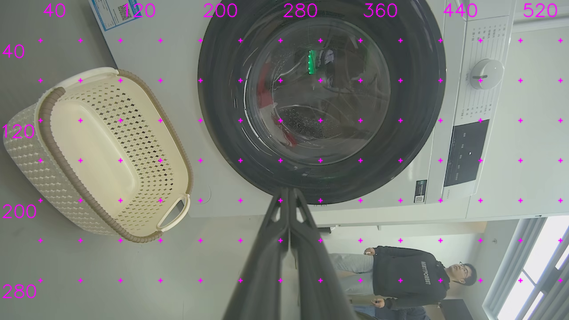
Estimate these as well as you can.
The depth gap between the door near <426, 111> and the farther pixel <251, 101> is 79 mm.
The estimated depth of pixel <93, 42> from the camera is 440 mm.
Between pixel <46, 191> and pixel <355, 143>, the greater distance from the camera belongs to pixel <355, 143>.
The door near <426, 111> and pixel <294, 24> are 285 mm apart.
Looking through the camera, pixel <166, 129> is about 452 mm away.
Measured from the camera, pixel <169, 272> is 590 mm away.
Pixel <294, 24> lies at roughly 393 mm from the camera.
